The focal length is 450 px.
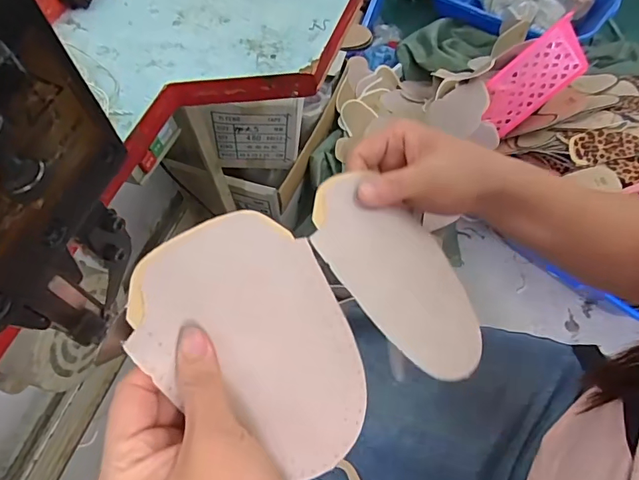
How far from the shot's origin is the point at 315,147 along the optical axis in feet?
3.777

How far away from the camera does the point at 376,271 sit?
27.0 centimetres

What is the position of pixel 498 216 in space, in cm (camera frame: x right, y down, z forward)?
(13.8, -1.8, 34.5)

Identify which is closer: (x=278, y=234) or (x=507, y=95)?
(x=278, y=234)

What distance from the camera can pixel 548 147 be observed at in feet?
3.229

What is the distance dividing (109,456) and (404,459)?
0.343m

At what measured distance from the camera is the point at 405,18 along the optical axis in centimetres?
166.9

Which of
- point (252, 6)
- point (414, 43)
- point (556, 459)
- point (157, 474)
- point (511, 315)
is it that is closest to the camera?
point (157, 474)

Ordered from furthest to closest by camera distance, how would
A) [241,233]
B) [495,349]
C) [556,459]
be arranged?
[495,349], [556,459], [241,233]

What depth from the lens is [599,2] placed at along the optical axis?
154.3 centimetres

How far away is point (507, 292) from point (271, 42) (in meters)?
0.883

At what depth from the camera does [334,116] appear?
1.182 metres

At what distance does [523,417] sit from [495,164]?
258 mm

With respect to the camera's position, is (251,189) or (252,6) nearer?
(252,6)

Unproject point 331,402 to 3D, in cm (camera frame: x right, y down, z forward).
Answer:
(0.7, 8.6, 23.8)

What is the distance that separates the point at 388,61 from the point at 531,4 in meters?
0.446

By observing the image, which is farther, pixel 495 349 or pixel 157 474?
pixel 495 349

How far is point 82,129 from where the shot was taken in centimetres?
14.0

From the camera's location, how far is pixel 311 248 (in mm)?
256

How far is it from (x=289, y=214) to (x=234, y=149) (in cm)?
28.3

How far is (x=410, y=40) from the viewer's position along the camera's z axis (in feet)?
4.440

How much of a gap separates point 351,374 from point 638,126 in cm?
101.6

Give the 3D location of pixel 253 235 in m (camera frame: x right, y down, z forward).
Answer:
(-0.036, -0.002, 0.243)
